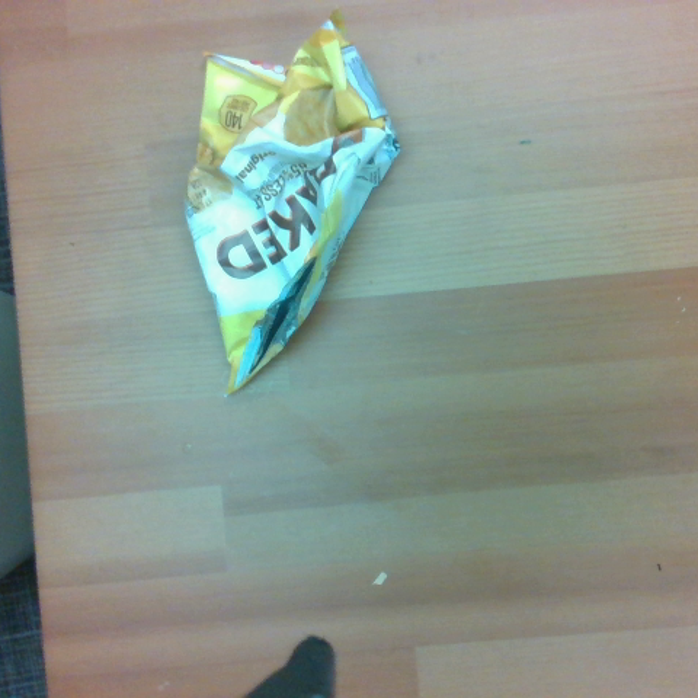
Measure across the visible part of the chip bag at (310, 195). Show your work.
Actual size ≈ 9.0 cm
Opposite edges: (190, 224), (379, 179)
Size in pixels = sqrt((379 - 190)^2 + (224 - 179)^2) = 194 px
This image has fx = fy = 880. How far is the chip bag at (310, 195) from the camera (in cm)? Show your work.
Distance = focal length * actual size / size in pixels = 880 * 9.0 / 194 = 40.8 cm
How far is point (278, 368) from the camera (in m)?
0.424
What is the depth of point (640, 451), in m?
0.425
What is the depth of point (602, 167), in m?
0.422
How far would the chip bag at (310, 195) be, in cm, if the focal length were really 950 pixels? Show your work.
Distance = focal length * actual size / size in pixels = 950 * 9.0 / 194 = 44.1 cm
